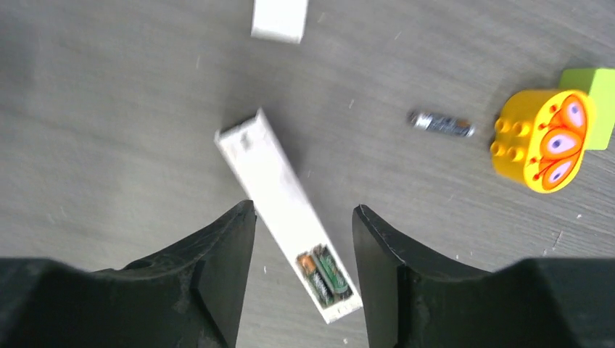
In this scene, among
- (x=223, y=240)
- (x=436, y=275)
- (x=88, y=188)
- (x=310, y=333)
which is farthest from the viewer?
(x=310, y=333)

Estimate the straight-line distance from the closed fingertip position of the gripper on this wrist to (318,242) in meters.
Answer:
0.058

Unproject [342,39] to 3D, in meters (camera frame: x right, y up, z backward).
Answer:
(0.020, 0.082, -0.189)

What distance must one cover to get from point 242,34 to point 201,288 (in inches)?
5.99

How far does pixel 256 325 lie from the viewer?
239 mm

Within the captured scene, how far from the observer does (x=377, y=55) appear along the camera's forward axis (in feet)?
0.638

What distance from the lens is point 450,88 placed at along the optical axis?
0.206m

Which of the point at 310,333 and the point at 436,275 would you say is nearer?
the point at 436,275

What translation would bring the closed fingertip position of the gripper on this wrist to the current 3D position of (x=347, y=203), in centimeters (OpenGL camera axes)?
(2.9, -0.3, -7.0)

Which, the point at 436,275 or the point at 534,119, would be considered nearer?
the point at 436,275

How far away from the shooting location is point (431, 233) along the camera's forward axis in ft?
0.773

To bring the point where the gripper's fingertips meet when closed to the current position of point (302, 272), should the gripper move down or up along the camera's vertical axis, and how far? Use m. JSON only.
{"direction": "down", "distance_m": 0.047}

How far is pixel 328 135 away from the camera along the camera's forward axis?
205 mm

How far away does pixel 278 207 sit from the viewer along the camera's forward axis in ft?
0.623

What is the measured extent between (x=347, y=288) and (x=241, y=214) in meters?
0.121

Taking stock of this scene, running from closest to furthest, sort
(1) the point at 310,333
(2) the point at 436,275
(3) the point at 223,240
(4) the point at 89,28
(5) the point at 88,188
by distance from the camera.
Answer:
(2) the point at 436,275
(3) the point at 223,240
(4) the point at 89,28
(5) the point at 88,188
(1) the point at 310,333

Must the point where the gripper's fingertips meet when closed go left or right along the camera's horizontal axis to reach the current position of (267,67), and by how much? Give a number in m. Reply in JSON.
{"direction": "left", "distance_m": 0.022}

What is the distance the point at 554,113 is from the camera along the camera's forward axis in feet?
0.608

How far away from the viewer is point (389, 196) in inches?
8.75

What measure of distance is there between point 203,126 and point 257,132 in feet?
0.134

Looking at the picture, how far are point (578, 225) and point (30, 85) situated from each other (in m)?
0.393

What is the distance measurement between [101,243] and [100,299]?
0.642 ft

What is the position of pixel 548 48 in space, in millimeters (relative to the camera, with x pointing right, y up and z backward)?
(159, 84, -206)

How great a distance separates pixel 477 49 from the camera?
0.201m

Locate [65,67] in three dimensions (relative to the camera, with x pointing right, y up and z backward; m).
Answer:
(-0.137, 0.061, -0.175)

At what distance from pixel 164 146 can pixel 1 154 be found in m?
0.092
